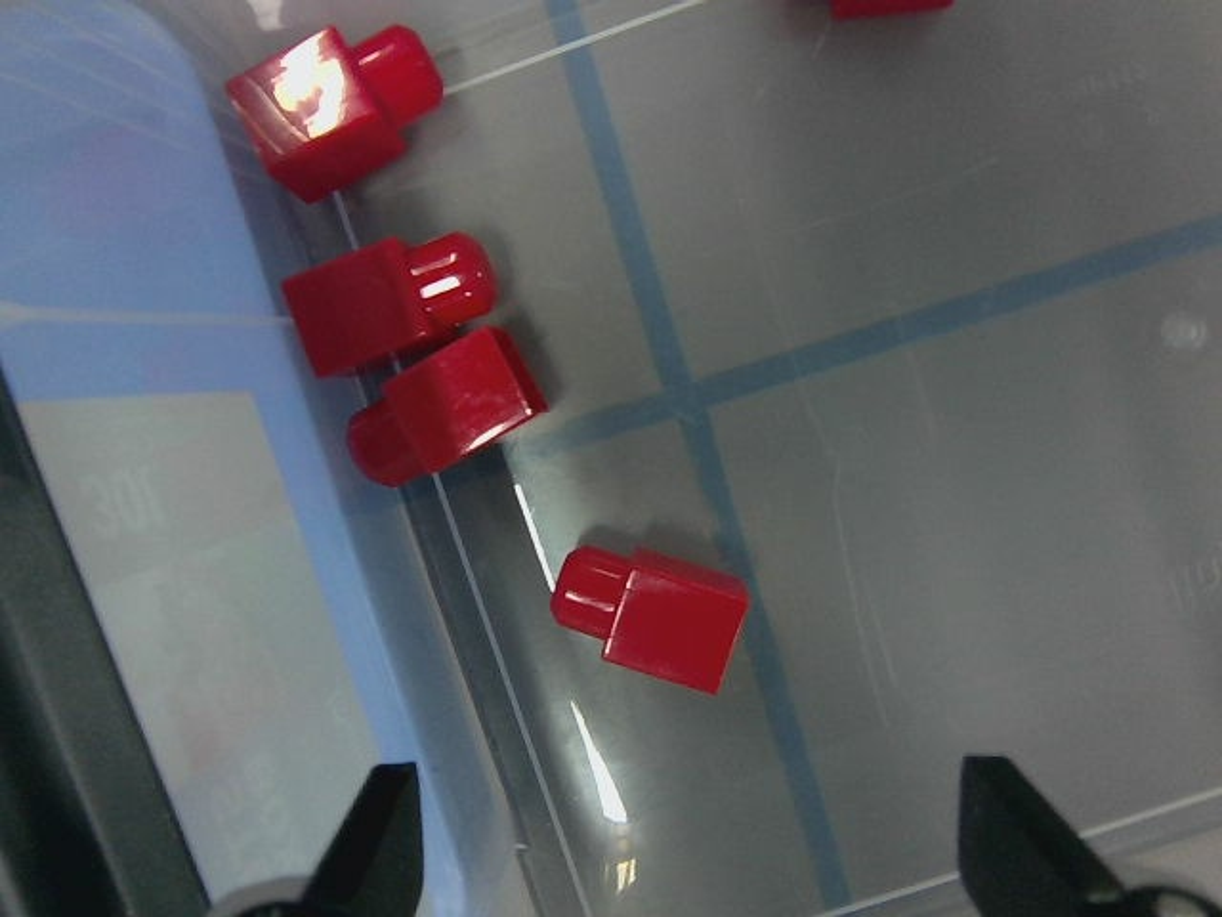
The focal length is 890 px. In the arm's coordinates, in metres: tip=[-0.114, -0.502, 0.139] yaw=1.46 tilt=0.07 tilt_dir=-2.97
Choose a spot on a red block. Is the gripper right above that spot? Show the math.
Red block: pixel (325, 106)
Going straight down, the gripper lands at: (668, 639)
Error right in the image ≈ -0.096 m
Error up in the image ≈ 0.158 m
Image right, in the arm's axes = (cos(yaw), sin(yaw)) = (cos(1.46), sin(1.46)) = (0.111, 0.994)
Image up, in the arm's axes = (-sin(yaw), cos(yaw)) = (-0.994, 0.111)
Move = error right × image right + error up × image up = -0.096 × (0.111, 0.994) + 0.158 × (-0.994, 0.111) = (-0.168, -0.078) m
New position = tip + move = (-0.114, -0.502) + (-0.168, -0.078) = (-0.282, -0.580) m
Distance to move = √((-0.168)² + (-0.078)²) = 0.185 m
Lined up (within 0.02 m)? 0.185 ≥ 0.02, so no
